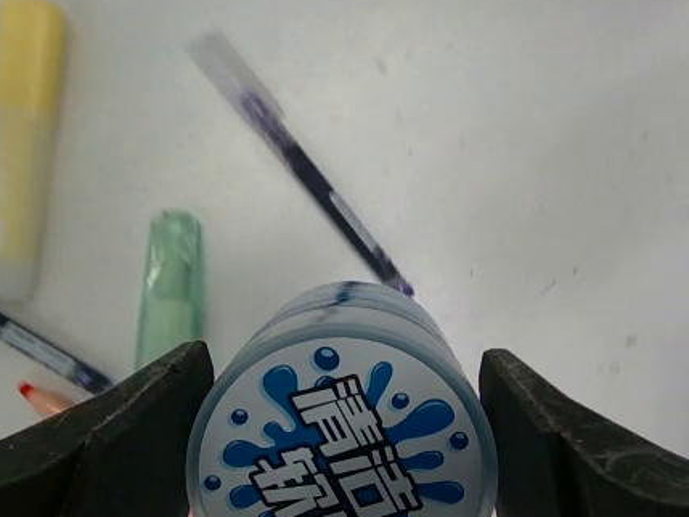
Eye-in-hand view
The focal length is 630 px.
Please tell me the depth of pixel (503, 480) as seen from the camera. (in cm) Roughly 11.7 centimeters.
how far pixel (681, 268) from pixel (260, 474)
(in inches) Straight line: 10.6 inches.
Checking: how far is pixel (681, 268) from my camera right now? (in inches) 12.2 inches from the camera.
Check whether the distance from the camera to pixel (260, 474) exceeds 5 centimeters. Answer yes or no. Yes.
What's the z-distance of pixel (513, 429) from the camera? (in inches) Somewhere near 4.3 inches.
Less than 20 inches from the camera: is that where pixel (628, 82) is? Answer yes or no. Yes.
